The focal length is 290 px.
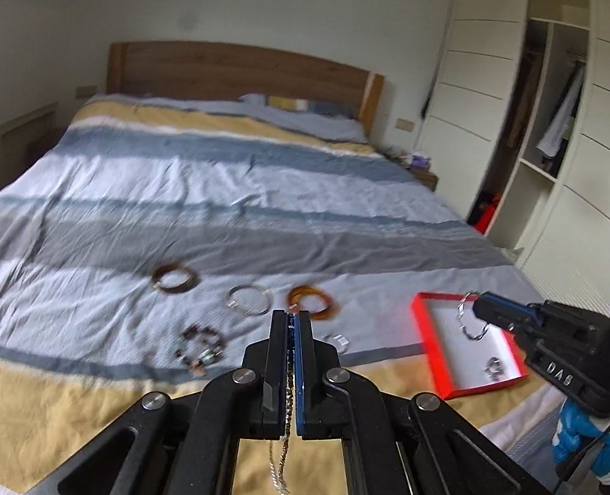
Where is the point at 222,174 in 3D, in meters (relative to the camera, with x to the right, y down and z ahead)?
(-0.256, -0.230, 0.855)

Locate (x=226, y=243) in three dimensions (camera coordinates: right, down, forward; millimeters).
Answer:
(-155, -7, 557)

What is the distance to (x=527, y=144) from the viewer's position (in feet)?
4.119

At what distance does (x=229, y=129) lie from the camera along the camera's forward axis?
50.23 inches

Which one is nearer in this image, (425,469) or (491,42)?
(425,469)

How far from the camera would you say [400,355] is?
0.421m

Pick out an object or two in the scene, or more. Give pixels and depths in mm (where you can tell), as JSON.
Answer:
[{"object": "twisted silver bangle", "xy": [471, 323]}, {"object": "red-rimmed box", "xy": [424, 337], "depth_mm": 446}, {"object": "small silver ring", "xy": [338, 340]}]

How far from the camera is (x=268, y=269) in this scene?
1.721ft

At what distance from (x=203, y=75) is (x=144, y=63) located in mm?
403

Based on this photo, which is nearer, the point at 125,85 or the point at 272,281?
the point at 272,281

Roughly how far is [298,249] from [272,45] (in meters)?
1.593

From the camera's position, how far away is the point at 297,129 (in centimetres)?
151.5

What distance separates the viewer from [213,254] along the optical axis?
1.704 feet

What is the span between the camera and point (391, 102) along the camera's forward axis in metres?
1.934

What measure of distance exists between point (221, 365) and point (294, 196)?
0.579m

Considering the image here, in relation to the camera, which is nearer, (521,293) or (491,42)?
(521,293)

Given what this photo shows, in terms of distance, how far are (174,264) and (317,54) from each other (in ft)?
5.820

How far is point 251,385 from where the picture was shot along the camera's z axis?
76 mm
